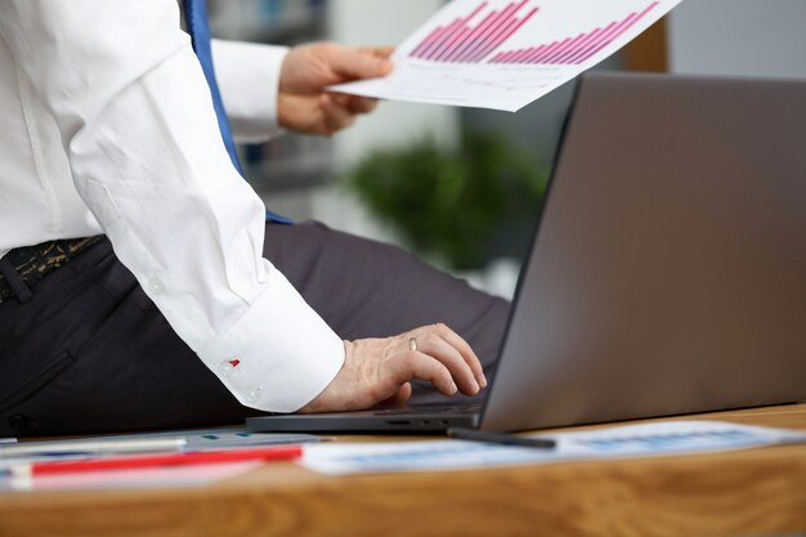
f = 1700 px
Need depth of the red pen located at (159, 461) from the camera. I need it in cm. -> 83.3 cm.
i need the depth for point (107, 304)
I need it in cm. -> 119.5 cm.
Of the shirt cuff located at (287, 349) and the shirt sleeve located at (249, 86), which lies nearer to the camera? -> The shirt cuff.
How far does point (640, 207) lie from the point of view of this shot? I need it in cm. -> 90.6 cm.
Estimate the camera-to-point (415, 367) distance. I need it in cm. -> 106.9 cm.
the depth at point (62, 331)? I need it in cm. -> 118.1 cm.
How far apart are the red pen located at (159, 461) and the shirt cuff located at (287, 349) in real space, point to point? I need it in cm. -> 24.4 cm.
